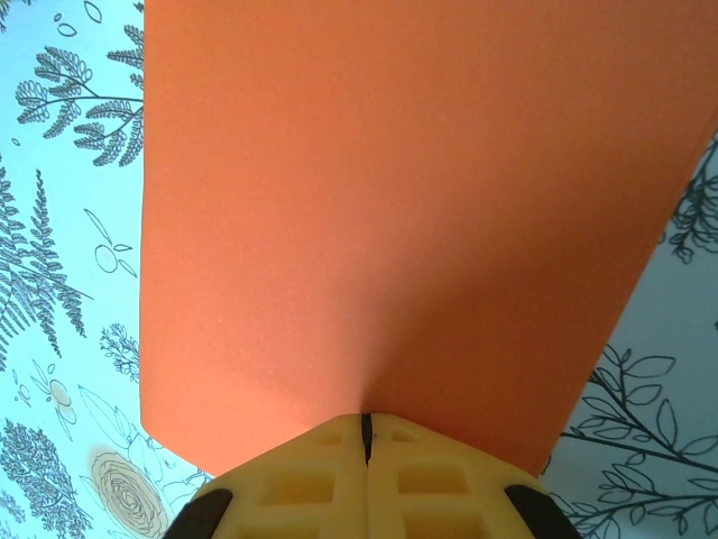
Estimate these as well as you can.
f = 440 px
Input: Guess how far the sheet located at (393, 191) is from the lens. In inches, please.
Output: about 2.8 inches
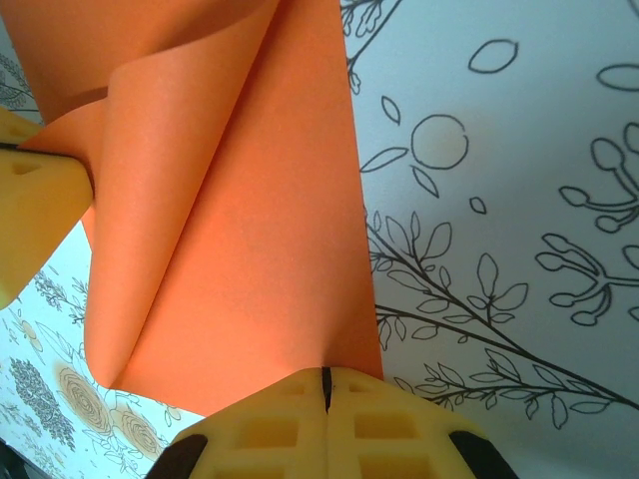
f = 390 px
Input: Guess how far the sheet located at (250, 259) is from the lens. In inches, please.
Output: about 3.6 inches
